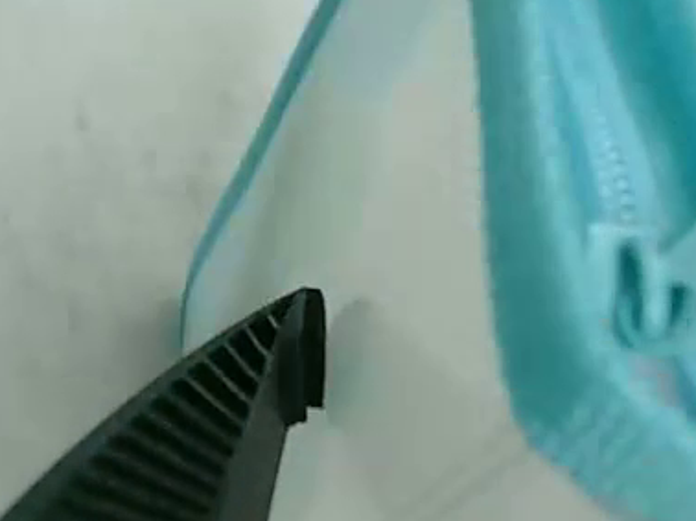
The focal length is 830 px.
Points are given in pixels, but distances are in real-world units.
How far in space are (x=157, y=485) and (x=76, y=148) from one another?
227mm

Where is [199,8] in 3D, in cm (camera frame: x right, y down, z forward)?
(-5.6, -9.6, 31.1)

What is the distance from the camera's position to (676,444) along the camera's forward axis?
0.228 ft

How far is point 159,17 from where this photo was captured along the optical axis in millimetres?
311

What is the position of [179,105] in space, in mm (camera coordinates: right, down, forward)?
(-61, -56, 300)

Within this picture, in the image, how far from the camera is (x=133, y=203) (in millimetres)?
291

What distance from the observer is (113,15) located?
0.313m

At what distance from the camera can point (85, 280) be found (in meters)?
0.285

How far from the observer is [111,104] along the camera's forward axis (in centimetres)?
30.3

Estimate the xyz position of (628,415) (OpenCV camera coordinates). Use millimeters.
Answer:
(23, 13, 69)

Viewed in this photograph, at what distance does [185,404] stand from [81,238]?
19.7 cm

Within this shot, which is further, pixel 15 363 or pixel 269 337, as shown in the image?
pixel 15 363

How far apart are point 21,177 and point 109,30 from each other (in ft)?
0.211

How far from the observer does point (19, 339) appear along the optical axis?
28.1 cm

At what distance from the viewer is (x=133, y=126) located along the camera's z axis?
299 millimetres

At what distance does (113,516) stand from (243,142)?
0.216m

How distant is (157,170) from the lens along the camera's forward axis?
29.4cm
